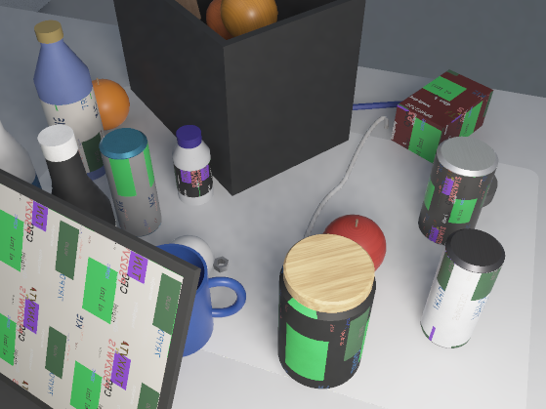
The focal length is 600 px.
Is it the case that point 177,353 is closer to the camera than the box at 441,113?

yes

Is it the case that the bottle at 192,167 is closer to the camera than the can at 461,286?

no

Is it the case that point 335,349 is closer to the camera than point 222,15?

yes

